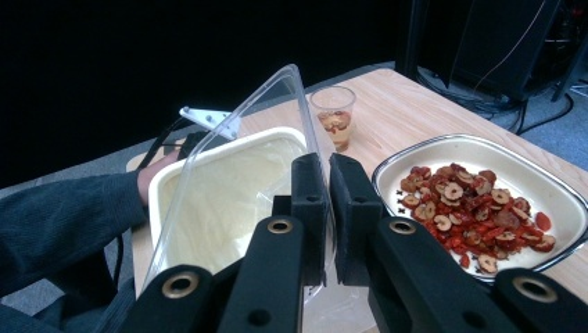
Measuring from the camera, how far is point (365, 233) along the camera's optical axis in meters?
0.078

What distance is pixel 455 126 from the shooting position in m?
0.518

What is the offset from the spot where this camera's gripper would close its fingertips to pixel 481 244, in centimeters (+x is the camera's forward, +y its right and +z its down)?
(12.1, 13.8, 5.5)

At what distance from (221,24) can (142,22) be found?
30.5 cm

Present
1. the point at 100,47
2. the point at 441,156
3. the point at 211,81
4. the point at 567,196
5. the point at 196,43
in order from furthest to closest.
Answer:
the point at 211,81 → the point at 196,43 → the point at 100,47 → the point at 441,156 → the point at 567,196

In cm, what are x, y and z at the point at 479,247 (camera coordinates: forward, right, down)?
(23.3, 14.4, 6.3)

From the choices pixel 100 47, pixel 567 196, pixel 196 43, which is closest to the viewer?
pixel 567 196

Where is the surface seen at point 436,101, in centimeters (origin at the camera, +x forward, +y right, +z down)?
(58.4, 27.7, -12.5)

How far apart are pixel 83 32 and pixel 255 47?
2.179 ft

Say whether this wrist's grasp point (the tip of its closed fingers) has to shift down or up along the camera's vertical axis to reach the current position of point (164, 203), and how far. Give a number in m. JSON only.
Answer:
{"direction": "down", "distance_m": 0.028}

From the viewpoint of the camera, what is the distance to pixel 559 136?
52.40 inches

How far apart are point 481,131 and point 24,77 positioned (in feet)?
4.773

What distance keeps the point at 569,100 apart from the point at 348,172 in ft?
6.548

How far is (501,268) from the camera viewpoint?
223 mm

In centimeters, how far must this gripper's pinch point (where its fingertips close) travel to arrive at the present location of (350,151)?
40.2

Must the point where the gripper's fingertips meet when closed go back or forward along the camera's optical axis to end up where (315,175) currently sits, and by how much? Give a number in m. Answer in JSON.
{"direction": "back", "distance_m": 0.019}

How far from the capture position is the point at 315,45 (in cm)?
150.0

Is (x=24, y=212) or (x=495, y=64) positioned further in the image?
(x=495, y=64)

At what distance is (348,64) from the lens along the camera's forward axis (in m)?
1.640

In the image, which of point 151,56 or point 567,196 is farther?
point 151,56

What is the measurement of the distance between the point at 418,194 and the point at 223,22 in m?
1.245

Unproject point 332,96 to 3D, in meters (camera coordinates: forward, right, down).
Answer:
(0.495, 0.063, -0.114)

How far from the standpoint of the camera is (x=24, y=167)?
4.116 ft

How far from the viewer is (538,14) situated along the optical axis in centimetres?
114.4

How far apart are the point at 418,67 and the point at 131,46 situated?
4.578 feet

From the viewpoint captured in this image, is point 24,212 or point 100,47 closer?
point 24,212

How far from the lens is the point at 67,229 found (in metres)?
0.372
